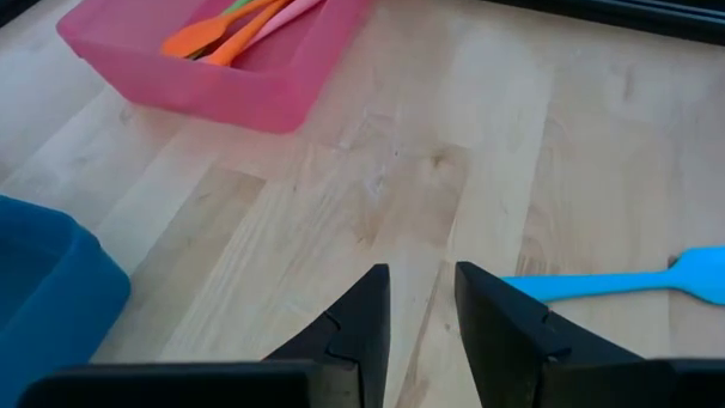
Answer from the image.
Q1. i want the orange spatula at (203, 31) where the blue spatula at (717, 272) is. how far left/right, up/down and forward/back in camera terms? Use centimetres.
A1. 37.8 cm to the right, then 20.3 cm down, then 10.8 cm back.

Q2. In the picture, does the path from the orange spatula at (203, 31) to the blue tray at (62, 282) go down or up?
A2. Down.

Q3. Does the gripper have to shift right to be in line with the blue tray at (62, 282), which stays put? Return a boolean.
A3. False

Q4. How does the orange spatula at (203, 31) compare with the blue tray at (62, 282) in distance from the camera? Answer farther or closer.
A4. Farther.

